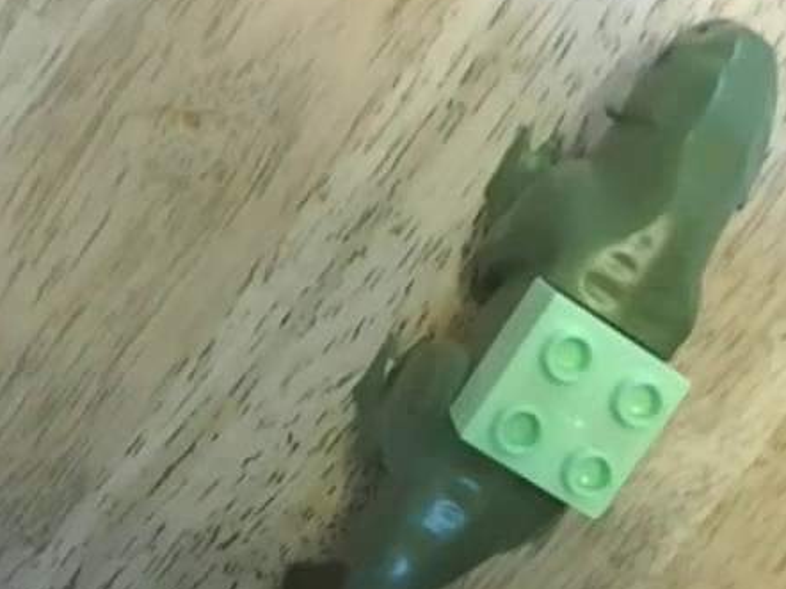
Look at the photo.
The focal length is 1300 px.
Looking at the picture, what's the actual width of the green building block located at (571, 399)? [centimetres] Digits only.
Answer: 4
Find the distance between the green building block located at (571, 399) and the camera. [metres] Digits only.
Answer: 0.24
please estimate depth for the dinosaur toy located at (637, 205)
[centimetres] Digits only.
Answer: 25
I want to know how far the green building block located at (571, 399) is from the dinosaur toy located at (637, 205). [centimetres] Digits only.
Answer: 4
